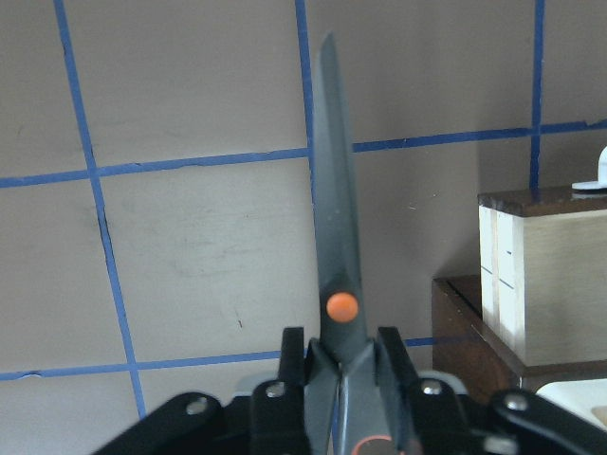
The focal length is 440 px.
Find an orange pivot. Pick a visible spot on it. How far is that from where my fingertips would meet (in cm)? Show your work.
Where the fingertips would meet: pixel (340, 386), depth: about 16.0 cm
Orange pivot: pixel (342, 303), depth: about 14.3 cm
Forward = object depth - fingertip depth = 14.3 - 16.0 = -1.7 cm
Right of the fingertips: about 0.0 cm
Down from the fingertips: about -3.3 cm
Distance = sqrt(forward^2 + right^2 + down^2) = sqrt((-1.7)^2 + 0.0^2 + (-3.3)^2) = 3.7 cm
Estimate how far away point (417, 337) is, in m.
0.526
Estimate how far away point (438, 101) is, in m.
0.467
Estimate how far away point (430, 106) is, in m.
0.468
